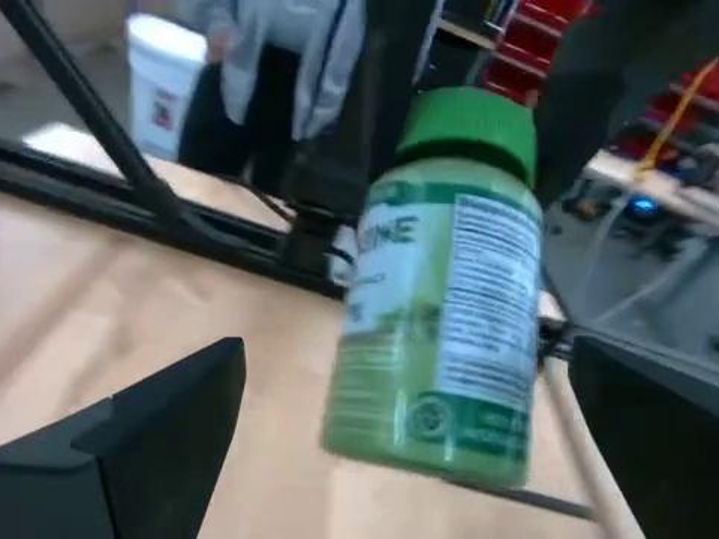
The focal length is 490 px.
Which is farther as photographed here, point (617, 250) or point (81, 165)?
point (617, 250)

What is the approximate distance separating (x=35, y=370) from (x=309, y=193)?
0.864ft

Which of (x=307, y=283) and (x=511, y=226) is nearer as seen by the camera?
(x=511, y=226)

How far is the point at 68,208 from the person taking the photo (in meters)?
0.488

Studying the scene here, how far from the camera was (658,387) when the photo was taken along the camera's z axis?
78 millimetres

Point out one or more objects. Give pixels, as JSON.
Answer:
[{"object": "bottle", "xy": [447, 285]}]

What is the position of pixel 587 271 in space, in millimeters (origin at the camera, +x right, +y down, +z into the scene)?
(1469, 14, 3100)

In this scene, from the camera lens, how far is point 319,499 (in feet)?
1.114

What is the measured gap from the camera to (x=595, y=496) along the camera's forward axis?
238 millimetres

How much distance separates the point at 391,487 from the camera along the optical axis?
1.208 feet

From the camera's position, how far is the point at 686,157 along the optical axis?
3.424 m

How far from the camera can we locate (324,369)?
1.451ft

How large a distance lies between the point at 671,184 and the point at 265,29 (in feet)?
7.893

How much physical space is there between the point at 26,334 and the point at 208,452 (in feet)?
1.160

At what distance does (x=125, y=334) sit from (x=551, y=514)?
384 millimetres

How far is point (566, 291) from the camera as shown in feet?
9.081

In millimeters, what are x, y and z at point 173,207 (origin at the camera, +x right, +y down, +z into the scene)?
(-189, -63, 490)

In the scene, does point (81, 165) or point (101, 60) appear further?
point (101, 60)
